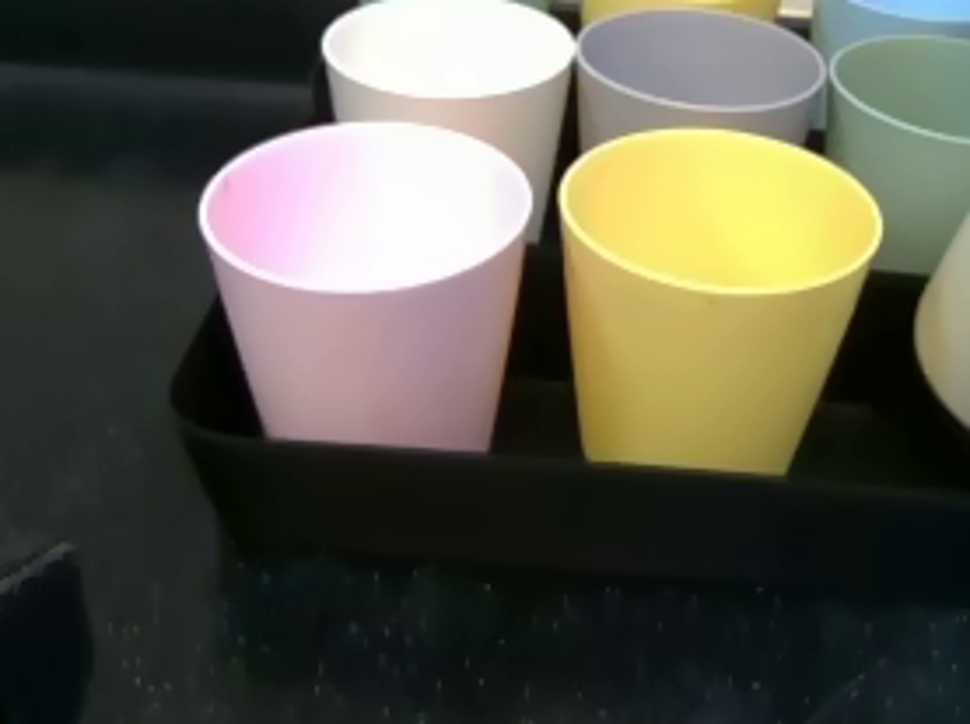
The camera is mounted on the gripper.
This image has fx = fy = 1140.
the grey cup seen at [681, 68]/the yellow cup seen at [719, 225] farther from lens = the grey cup
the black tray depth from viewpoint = 11 inches
